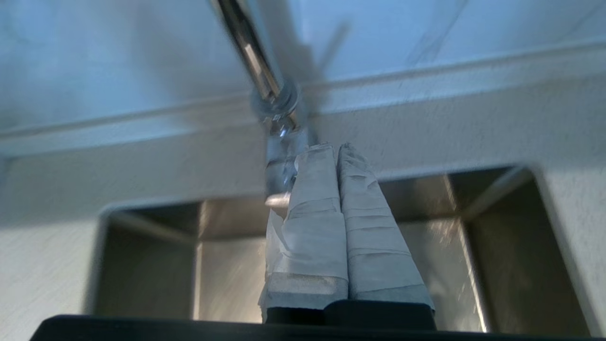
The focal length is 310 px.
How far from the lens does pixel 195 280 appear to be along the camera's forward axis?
55.1 cm

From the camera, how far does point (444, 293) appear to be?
0.485 metres

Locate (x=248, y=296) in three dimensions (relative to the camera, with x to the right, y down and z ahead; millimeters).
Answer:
(-100, 223, 541)

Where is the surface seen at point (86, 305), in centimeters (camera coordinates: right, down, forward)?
(-25.7, 15.8, 35.5)

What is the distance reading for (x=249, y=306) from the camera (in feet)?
1.759

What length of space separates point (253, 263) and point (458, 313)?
0.351m

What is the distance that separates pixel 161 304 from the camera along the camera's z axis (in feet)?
1.530

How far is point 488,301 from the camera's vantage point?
0.466 metres

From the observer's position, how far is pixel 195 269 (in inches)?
21.88

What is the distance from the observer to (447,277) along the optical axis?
0.493 m

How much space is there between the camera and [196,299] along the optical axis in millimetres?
543

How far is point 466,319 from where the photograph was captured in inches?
18.25

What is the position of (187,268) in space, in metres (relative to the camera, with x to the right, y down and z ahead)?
(-0.206, 0.170, 0.534)
